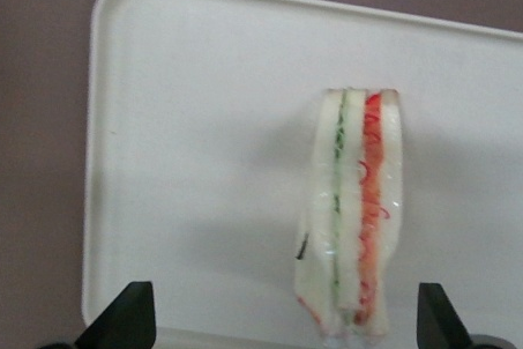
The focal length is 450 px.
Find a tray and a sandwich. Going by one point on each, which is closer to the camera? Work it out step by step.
Tray: at (181, 151), depth ≈ 30.0 cm
Sandwich: at (353, 215), depth ≈ 27.2 cm
Comparison: 27.2 < 30.0
Closer to the camera: sandwich
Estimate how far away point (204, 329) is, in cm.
33.0
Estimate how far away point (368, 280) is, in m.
0.28
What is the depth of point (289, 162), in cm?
30.1
